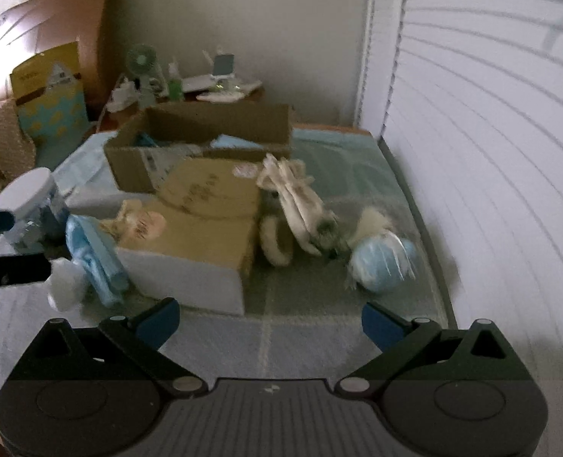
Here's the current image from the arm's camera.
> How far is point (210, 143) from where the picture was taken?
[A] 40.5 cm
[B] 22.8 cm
[A] 40.5 cm
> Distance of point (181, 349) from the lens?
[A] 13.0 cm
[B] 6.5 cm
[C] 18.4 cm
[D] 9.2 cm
[C] 18.4 cm
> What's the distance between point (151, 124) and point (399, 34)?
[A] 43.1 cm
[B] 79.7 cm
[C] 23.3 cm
[A] 43.1 cm
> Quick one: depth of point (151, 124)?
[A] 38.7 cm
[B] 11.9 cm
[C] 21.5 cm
[A] 38.7 cm
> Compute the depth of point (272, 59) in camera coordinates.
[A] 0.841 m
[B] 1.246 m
[A] 0.841 m
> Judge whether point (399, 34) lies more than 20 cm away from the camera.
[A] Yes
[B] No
[A] Yes
